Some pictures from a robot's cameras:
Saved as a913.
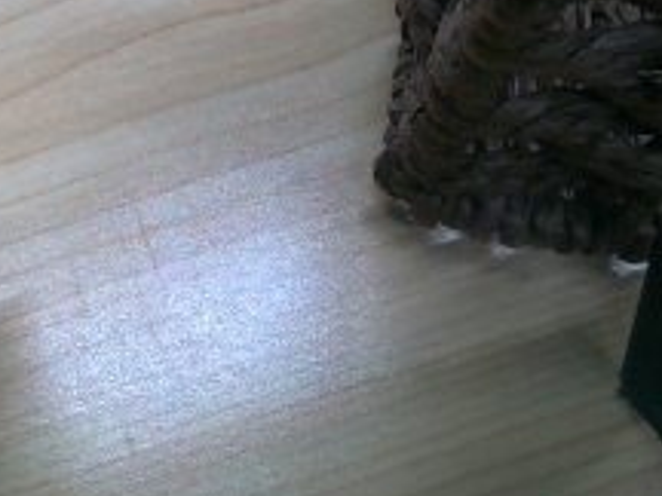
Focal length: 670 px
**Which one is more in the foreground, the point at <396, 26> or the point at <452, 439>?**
The point at <452, 439>, I think.

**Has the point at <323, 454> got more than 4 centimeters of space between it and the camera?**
yes

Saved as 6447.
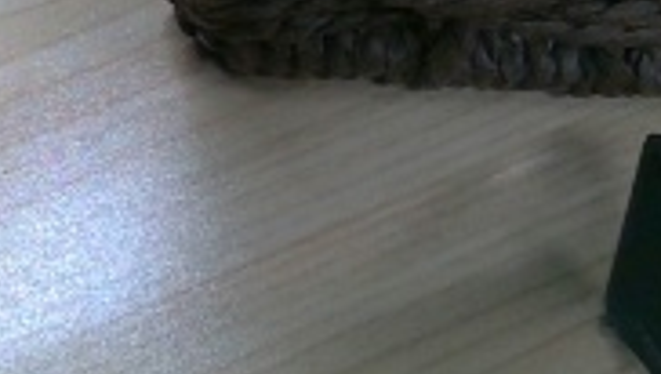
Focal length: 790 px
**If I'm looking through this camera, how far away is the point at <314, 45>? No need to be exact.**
11 centimeters, roughly.

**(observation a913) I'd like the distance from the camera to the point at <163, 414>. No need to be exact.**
The camera is 9 centimeters from the point at <163, 414>.

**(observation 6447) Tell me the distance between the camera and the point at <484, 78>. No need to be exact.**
The point at <484, 78> sits about 11 centimeters away.

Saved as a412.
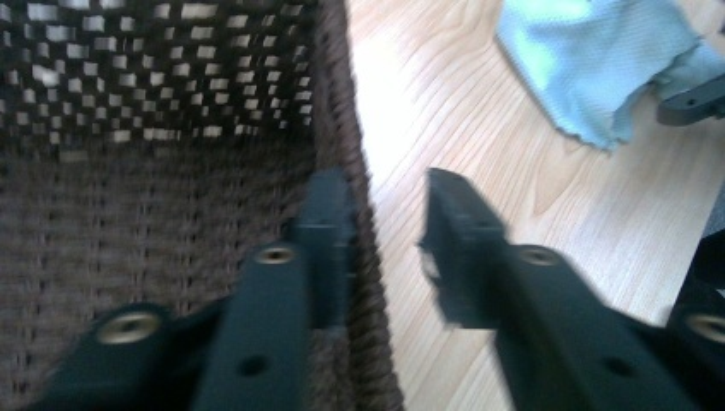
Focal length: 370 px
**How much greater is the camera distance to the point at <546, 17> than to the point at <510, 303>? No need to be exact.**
My estimate is 18 centimeters.

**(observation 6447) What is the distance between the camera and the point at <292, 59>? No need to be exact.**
11 centimeters from the camera.

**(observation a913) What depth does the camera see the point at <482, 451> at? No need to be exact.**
Somewhere near 9 centimeters.

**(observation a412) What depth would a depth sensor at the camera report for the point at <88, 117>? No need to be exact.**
I'd estimate 22 centimeters.

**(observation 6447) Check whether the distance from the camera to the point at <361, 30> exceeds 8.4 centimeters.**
yes

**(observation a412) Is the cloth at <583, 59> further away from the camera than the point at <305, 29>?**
yes

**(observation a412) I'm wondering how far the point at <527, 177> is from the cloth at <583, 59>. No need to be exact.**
That's roughly 9 centimeters.

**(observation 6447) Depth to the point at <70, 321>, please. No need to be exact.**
Depth: 9 centimeters.

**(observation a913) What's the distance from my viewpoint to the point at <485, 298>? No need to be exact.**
About 10 centimeters.

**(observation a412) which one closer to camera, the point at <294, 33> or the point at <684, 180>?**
It's the point at <294, 33>.

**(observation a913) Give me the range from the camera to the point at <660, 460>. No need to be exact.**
10 centimeters.

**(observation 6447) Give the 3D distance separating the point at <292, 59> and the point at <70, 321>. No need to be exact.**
Looks like 4 centimeters.

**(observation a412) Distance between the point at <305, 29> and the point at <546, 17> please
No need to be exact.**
About 18 centimeters apart.

